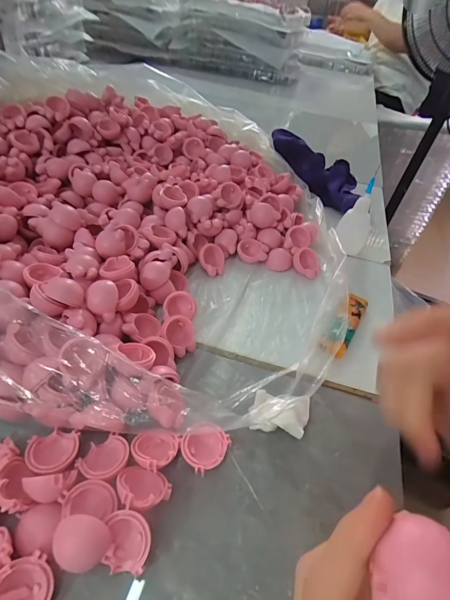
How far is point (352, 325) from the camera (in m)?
0.314
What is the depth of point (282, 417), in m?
0.249
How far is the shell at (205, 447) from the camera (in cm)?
23.1
